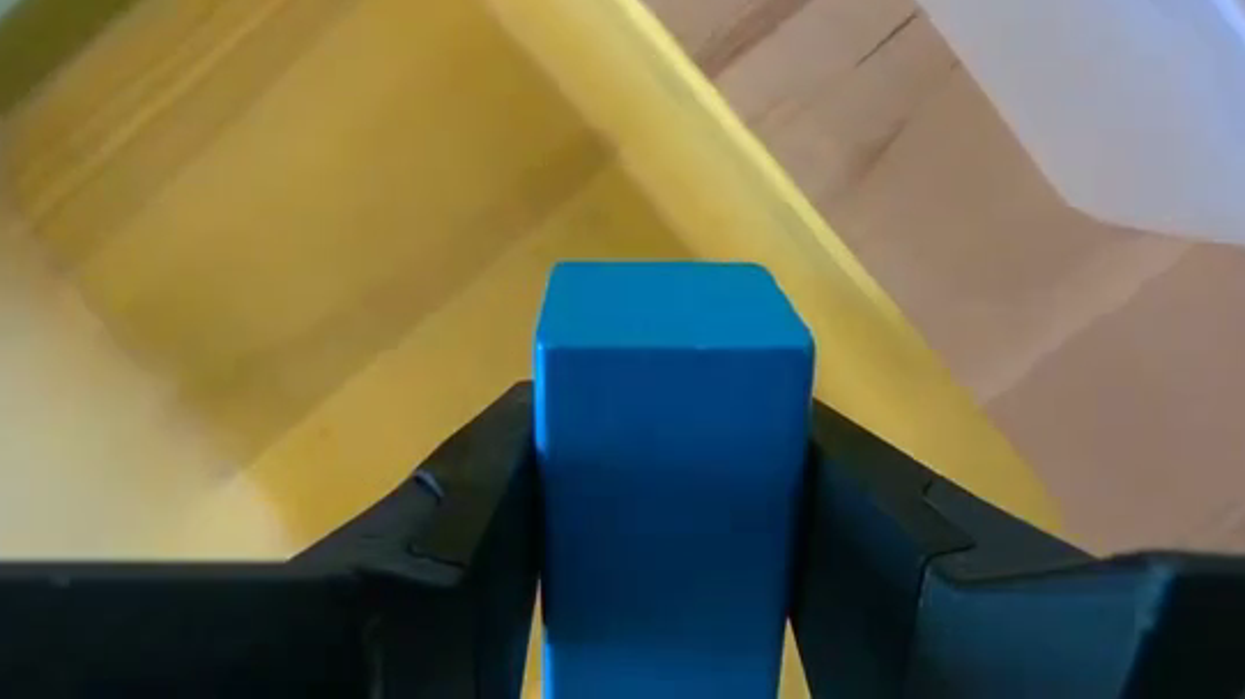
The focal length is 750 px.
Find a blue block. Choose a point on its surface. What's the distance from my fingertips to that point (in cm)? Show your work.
Where the fingertips would meet: pixel (657, 422), depth ≈ 11.0 cm
Blue block: pixel (670, 339), depth ≈ 7.8 cm
Ahead = object depth - fingertip depth = 7.8 - 11.0 = -3.2 cm
Right of the fingertips ≈ -0.1 cm
Down from the fingertips ≈ -1.4 cm
Straight-line distance = sqrt(ahead^2 + right^2 + down^2) = sqrt((-3.2)^2 + (-0.1)^2 + (-1.4)^2) = 3.5 cm
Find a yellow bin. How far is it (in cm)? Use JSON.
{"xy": [390, 113], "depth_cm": 15.3}
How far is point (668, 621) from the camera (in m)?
0.086
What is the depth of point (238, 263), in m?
0.156
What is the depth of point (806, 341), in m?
0.078
